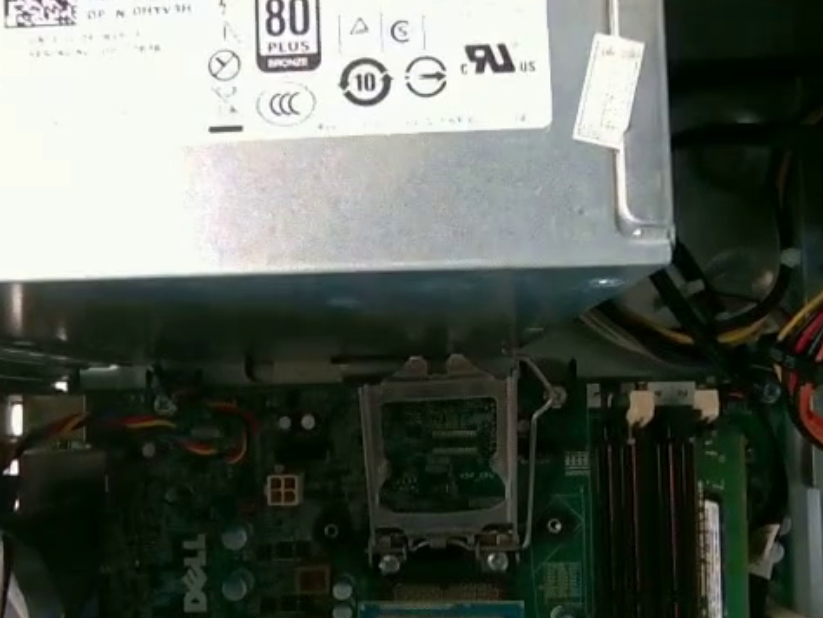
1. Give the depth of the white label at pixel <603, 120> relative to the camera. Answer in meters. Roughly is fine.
0.09
